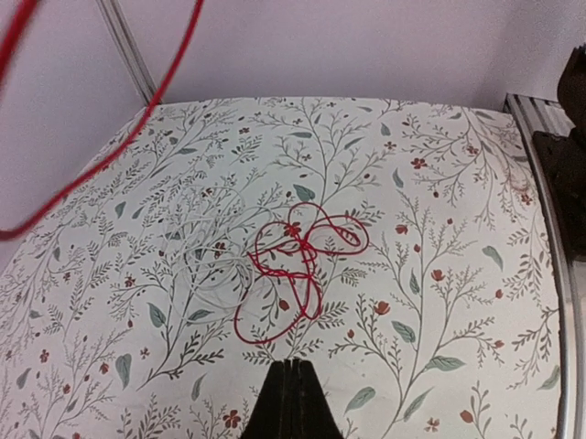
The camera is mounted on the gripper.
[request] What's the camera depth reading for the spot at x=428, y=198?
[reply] Around 29.3 centimetres
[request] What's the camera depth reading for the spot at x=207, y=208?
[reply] Around 34.5 centimetres
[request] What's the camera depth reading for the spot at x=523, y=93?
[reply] Around 38.4 centimetres
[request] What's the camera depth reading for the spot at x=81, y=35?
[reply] Around 44.9 centimetres
